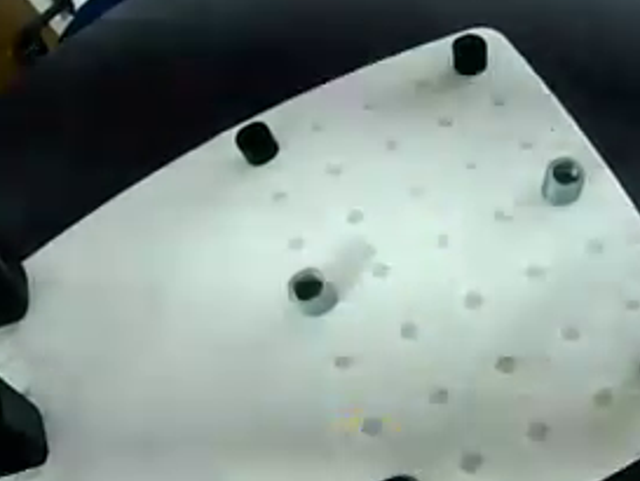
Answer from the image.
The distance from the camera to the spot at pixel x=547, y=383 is 12 cm.
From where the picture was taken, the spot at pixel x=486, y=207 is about 14 cm away.
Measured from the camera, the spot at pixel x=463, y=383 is 12 cm away.
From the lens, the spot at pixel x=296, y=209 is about 16 cm away.
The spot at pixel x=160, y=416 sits 14 cm from the camera.
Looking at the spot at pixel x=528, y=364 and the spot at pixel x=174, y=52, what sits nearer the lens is the spot at pixel x=528, y=364.
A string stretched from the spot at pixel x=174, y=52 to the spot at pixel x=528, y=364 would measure 22 cm.
